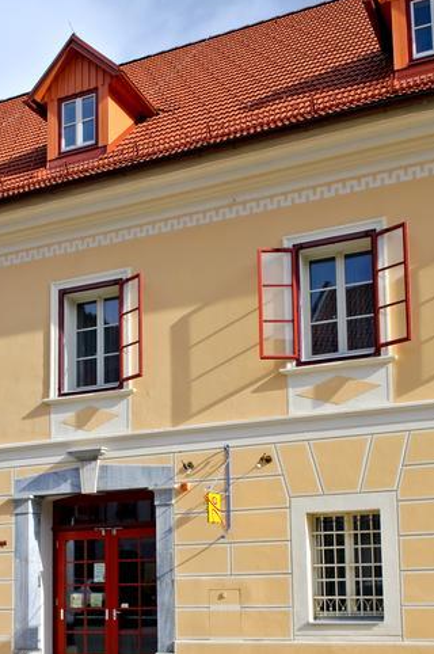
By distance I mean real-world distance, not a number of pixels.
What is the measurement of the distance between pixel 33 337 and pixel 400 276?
5837 mm

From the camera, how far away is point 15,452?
1593 cm

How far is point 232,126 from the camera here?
15.1m

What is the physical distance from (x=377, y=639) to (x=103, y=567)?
4.55 m

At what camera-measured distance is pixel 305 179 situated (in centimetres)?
1440

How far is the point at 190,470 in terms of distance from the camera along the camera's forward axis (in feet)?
47.4

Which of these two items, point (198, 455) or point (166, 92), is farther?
point (166, 92)

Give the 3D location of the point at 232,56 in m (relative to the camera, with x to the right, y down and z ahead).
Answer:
(0.27, -4.68, 18.70)

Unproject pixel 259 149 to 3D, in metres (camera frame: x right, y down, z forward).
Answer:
(0.57, -2.37, 14.44)

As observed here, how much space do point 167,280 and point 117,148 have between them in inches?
102

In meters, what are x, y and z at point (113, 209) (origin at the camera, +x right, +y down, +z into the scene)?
(-1.53, -1.73, 15.74)

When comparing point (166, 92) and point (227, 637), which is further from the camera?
point (166, 92)

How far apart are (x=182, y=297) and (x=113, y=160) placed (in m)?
2.52

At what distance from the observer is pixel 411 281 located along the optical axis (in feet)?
44.0

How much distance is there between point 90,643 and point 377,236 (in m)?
7.20

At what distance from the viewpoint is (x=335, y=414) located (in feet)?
44.3

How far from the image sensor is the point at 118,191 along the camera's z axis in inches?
614

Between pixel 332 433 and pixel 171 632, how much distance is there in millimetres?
3513

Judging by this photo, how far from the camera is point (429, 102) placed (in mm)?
13340

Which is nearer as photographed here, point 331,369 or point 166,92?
point 331,369

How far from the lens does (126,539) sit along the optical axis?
1538 centimetres
